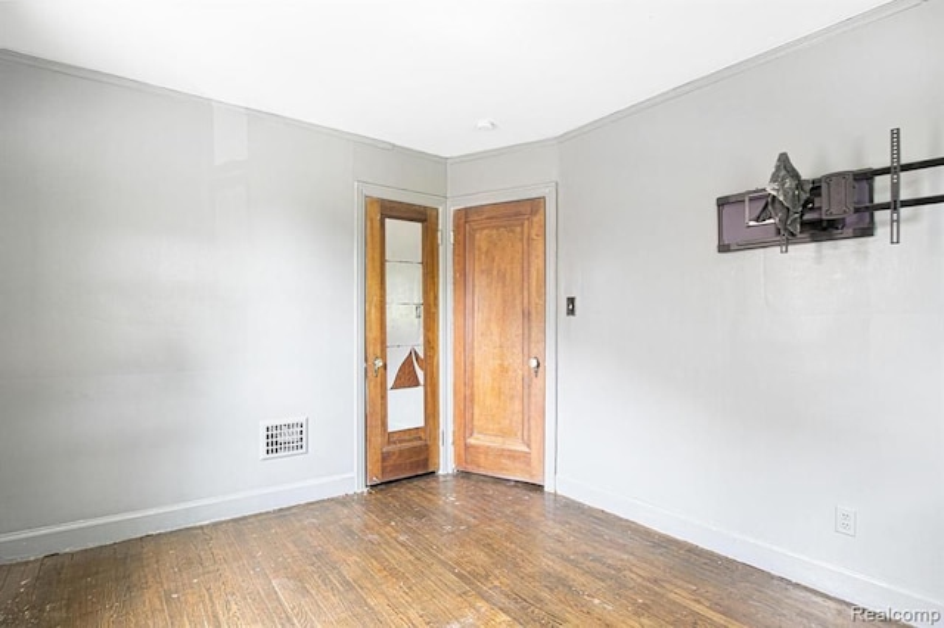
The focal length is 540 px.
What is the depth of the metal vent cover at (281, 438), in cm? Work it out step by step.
Opposite edges: (260, 438), (308, 438)
Physical size ≈ 32.2 cm
Size in pixels = 308 − 260 = 48 px
Distance from the camera = focal length × physical size / size in pixels = 540 × 32.2 / 48 = 362.2 cm
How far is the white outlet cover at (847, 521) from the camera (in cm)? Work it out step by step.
Opposite edges: (846, 506), (846, 535)
Physical size ≈ 12.8 cm
Size in pixels = 535 − 506 = 29 px
Distance from the camera = focal length × physical size / size in pixels = 540 × 12.8 / 29 = 238.3 cm
